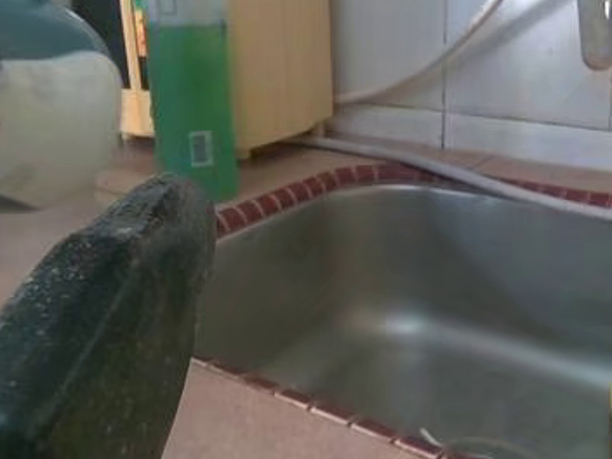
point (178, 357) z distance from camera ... 3.4 in
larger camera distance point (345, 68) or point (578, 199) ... point (345, 68)
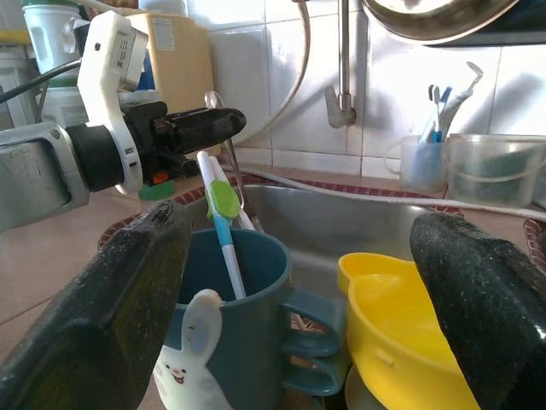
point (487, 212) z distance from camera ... 17.8 in
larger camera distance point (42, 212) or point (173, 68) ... point (173, 68)
